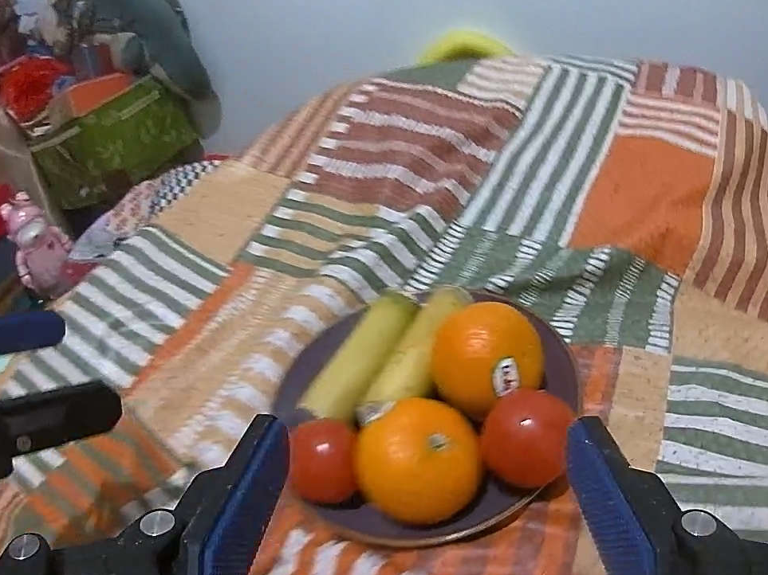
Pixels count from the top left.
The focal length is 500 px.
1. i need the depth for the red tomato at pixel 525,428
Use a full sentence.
The distance from the camera to the red tomato at pixel 525,428 is 0.221 meters.
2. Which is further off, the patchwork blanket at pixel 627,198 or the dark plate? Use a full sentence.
Comparing the patchwork blanket with the dark plate, the object at greater depth is the patchwork blanket.
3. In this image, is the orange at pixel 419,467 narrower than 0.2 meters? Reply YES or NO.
YES
